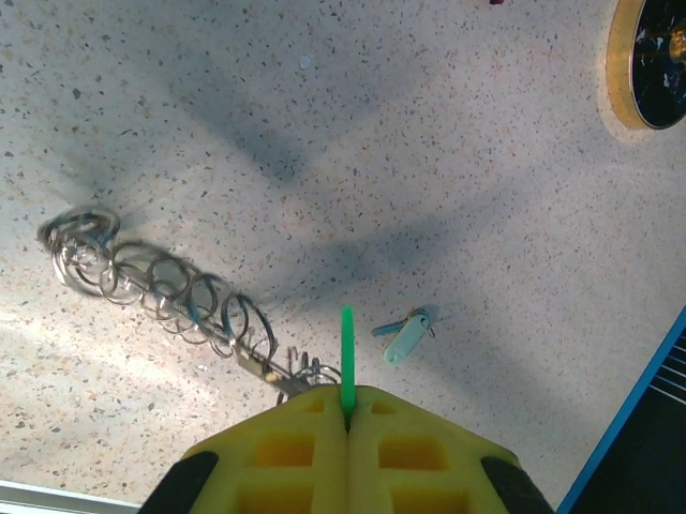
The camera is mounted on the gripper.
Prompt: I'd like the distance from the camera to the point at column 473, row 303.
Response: Approximately 37cm.

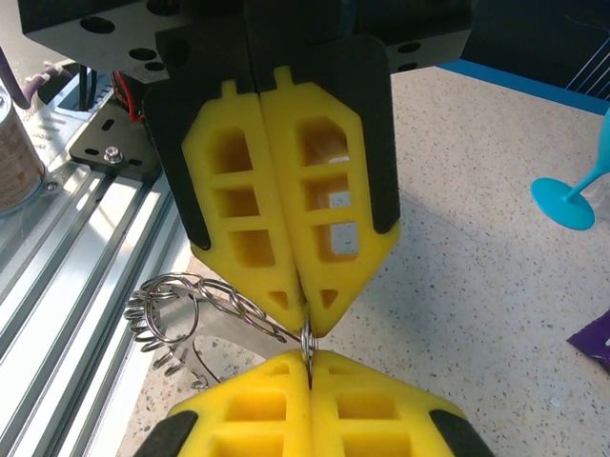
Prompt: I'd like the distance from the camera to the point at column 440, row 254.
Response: Approximately 33cm.

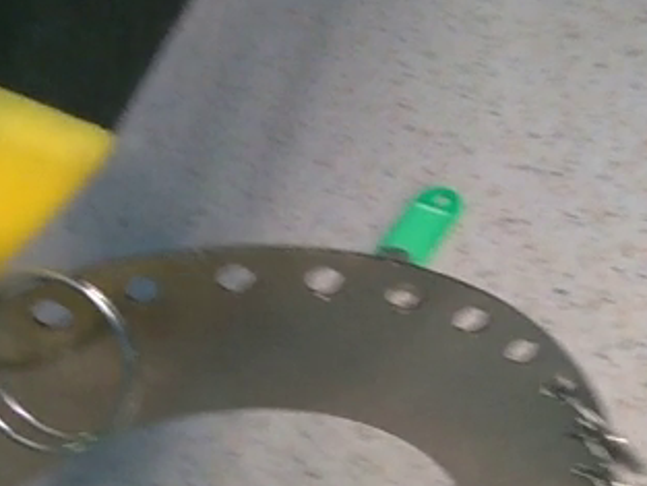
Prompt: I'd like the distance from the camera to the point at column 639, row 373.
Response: Approximately 26cm.

